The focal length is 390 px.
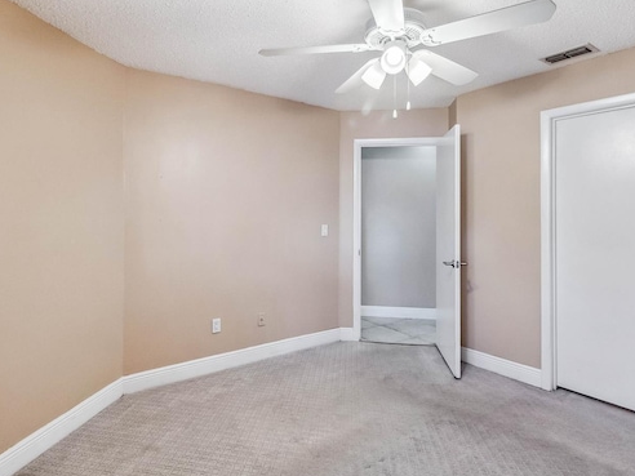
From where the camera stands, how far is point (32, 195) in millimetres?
1999

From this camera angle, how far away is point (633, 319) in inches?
97.3

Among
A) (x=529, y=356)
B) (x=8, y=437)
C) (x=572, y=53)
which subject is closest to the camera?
(x=8, y=437)

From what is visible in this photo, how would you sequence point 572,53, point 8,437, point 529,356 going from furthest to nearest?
point 529,356
point 572,53
point 8,437

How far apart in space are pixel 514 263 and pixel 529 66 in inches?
57.0

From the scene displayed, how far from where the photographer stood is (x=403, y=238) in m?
4.94

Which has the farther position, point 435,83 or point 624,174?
point 435,83

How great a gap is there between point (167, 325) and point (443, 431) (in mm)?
2029

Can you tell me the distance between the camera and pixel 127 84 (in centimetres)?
269

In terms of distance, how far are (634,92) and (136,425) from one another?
366 cm

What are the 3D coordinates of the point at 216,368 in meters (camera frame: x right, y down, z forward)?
(-0.82, 1.05, 3.15)

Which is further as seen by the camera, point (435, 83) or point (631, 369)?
point (435, 83)

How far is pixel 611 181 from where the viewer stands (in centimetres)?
252

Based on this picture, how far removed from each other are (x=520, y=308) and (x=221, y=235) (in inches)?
95.8

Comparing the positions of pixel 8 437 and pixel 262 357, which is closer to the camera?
pixel 8 437

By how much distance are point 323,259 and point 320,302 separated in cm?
42

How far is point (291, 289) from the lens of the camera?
141 inches

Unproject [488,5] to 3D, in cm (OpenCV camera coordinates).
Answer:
(85, -115, 187)

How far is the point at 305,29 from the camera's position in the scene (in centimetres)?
211

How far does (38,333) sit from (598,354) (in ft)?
11.3

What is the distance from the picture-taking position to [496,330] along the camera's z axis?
315cm

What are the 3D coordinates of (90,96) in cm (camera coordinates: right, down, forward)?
(-141, -89, 239)

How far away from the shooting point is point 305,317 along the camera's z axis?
369 centimetres
